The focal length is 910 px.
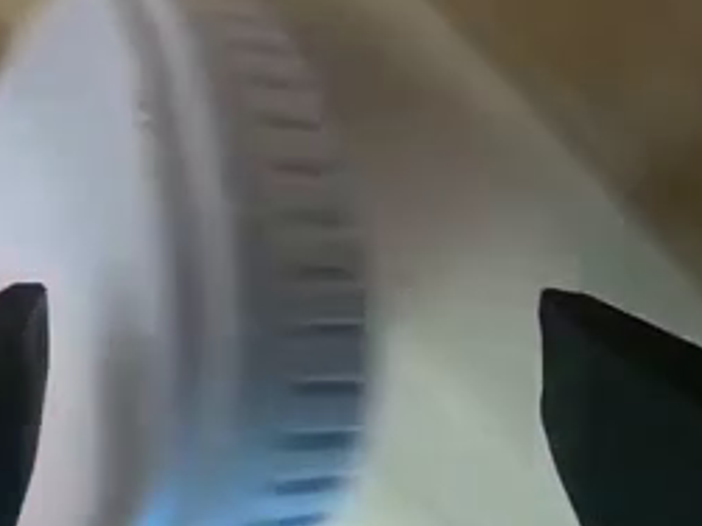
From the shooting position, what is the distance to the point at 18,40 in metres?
0.152

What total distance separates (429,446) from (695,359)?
70 millimetres

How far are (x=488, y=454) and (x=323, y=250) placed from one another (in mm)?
55

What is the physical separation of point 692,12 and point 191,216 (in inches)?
2.23

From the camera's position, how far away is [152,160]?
0.340 feet

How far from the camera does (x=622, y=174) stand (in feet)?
0.355

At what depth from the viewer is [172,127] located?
104 mm

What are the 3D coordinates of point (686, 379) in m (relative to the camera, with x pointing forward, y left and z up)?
(0.087, -0.030, -0.010)

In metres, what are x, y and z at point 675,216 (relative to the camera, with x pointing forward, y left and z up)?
(0.108, -0.036, 0.006)

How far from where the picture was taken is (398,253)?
0.134 m

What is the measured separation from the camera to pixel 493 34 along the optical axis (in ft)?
0.347

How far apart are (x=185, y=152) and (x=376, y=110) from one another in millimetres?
29

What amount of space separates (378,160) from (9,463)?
0.063 m

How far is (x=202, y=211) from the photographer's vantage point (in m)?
0.103

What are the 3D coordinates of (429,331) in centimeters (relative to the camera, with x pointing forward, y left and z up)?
(13.9, -1.1, -1.0)

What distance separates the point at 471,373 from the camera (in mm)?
140

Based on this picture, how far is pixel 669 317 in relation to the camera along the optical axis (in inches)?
4.58
